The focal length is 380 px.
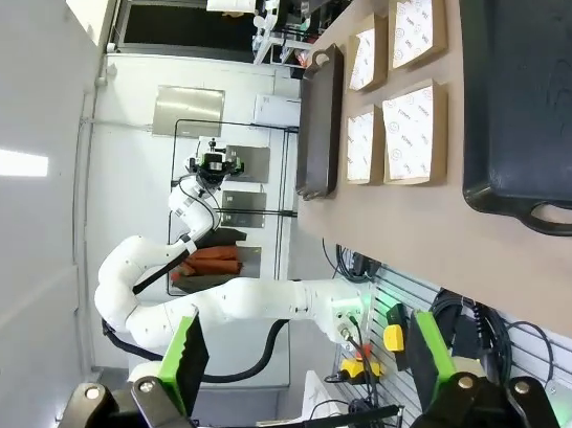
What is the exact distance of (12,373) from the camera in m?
2.00

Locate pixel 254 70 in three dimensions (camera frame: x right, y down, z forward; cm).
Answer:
(-38.9, -171.5, 432.9)

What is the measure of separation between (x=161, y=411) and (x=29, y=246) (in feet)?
10.27

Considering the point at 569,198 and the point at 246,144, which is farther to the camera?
the point at 246,144

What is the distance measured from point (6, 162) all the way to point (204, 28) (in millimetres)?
2981

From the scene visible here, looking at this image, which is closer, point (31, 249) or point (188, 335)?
point (188, 335)

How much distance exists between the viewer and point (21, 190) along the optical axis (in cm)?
234.5

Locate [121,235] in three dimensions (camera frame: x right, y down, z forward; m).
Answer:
(-1.858, 0.245, 4.012)

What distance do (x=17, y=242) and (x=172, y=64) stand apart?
2.75 m

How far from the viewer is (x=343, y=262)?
1.08 metres

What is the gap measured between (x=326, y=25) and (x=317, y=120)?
2538 millimetres

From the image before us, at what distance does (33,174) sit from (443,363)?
3.20 meters

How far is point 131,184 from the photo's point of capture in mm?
4034

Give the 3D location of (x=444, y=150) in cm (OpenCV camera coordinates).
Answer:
(22.0, -8.9, 49.2)

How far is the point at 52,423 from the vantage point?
2528 millimetres

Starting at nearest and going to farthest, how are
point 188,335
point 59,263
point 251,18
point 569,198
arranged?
point 188,335, point 569,198, point 59,263, point 251,18

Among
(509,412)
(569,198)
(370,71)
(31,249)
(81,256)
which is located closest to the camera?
(509,412)

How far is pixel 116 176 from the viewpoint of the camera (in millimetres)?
3991

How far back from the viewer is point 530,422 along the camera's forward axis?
6.9cm

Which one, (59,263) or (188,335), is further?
(59,263)

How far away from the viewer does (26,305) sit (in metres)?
2.38

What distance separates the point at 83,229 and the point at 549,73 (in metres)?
4.26

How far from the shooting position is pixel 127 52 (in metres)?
4.00
